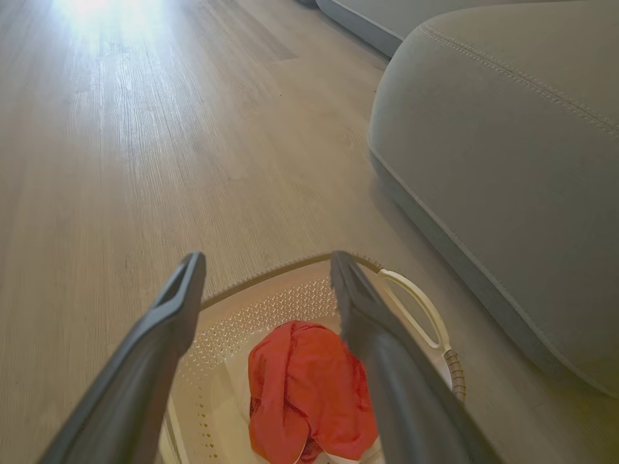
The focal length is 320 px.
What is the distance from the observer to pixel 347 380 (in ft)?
1.235

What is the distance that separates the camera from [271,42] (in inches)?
48.70

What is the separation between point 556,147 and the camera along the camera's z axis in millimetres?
344

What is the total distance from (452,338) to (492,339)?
0.213 feet

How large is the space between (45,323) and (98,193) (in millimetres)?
299

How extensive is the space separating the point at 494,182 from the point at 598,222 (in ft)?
0.379

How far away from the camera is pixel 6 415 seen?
0.388 meters

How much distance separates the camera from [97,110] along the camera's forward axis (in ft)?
2.820

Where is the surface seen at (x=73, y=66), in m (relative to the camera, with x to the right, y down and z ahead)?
(-0.859, -0.609, 1.038)

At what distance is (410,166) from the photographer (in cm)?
54.4

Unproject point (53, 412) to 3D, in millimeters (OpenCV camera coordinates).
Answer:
(-352, 251, 398)

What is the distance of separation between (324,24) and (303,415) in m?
1.543

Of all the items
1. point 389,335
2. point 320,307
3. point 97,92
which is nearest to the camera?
point 389,335

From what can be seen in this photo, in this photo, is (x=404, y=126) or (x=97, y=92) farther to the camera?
(x=97, y=92)

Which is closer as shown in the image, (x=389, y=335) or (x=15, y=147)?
(x=389, y=335)

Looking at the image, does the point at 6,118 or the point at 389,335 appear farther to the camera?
the point at 6,118

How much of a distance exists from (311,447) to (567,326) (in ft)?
1.039

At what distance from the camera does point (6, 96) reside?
891 mm

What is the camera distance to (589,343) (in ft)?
1.174

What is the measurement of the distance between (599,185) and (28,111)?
50.19 inches

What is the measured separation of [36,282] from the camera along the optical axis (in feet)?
1.679

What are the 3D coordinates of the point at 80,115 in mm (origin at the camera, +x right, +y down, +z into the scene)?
(-664, -338, 837)

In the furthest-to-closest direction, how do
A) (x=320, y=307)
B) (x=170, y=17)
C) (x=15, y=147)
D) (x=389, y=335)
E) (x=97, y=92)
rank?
1. (x=170, y=17)
2. (x=97, y=92)
3. (x=15, y=147)
4. (x=320, y=307)
5. (x=389, y=335)
